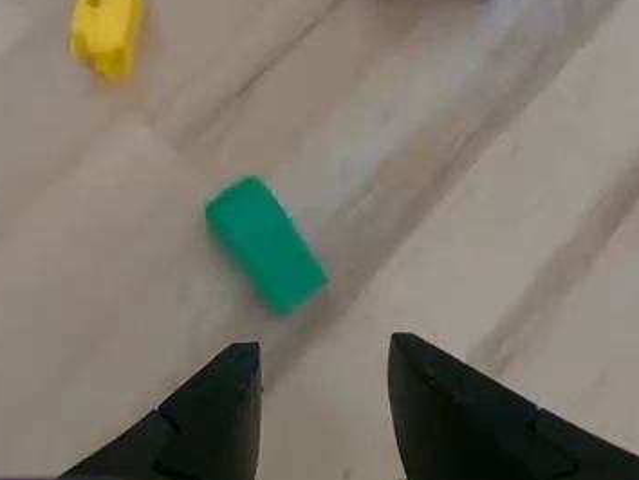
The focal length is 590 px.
Input: Which direction in the image, down or up, should the green block at (250, 224) be moved toward the small yellow clip-like block at (109, 11)?
Output: up
Input: The gripper should back off from the small yellow clip-like block at (109, 11); which way should it move sideways?
Output: right
Input: jaws left of the green block at (250, 224)?
Output: No
